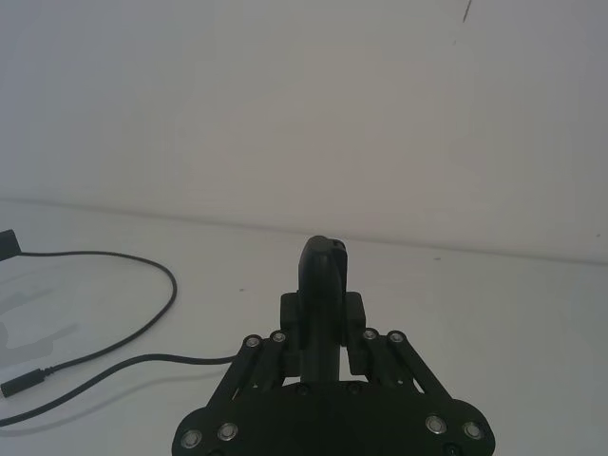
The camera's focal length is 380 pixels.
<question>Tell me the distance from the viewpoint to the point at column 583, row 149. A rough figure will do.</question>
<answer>approx. 43 centimeters</answer>
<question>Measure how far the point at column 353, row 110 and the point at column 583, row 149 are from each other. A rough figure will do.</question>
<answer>approx. 27 centimeters</answer>
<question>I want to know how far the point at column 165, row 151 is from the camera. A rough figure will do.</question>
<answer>approx. 56 centimeters</answer>
